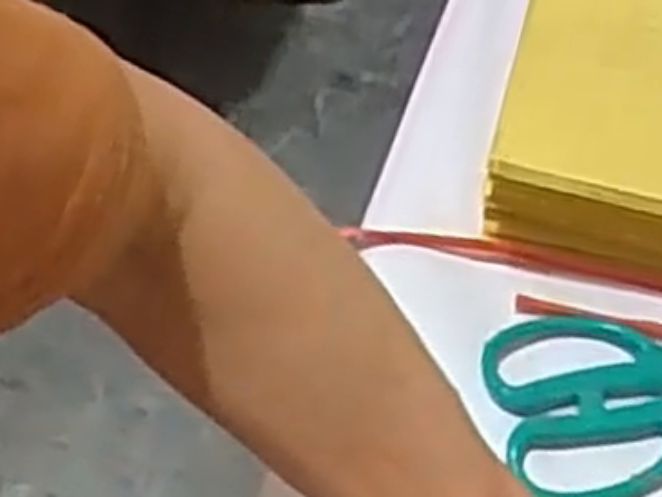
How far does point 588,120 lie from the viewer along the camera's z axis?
52.6 cm

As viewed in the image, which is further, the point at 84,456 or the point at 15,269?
the point at 84,456

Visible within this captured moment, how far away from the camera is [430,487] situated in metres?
0.375

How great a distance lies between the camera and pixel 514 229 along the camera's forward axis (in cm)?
56.9

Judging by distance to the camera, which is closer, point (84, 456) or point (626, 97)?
point (626, 97)

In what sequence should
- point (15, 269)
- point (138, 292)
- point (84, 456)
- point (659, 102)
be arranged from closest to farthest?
point (15, 269) < point (138, 292) < point (659, 102) < point (84, 456)

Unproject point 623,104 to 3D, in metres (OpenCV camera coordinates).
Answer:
(0.122, -0.060, 0.525)

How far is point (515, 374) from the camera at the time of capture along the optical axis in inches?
20.94

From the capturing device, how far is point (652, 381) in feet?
1.741

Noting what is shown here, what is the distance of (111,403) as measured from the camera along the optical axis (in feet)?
5.066

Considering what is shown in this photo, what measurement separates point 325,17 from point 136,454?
30.94 inches

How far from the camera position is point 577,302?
55.7 cm

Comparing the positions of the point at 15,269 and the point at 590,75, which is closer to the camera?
the point at 15,269

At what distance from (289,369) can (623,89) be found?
234mm

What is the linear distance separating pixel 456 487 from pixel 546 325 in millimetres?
182

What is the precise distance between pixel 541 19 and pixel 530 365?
14.9 cm

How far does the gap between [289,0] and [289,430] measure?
1657 millimetres

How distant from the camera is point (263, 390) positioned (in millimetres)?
367

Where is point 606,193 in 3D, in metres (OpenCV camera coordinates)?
(0.114, -0.023, 0.522)

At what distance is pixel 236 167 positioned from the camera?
1.177 feet

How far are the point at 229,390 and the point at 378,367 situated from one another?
0.044 meters

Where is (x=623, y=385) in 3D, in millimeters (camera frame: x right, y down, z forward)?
(122, 57, 528)

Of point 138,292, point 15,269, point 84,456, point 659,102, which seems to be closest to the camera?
point 15,269
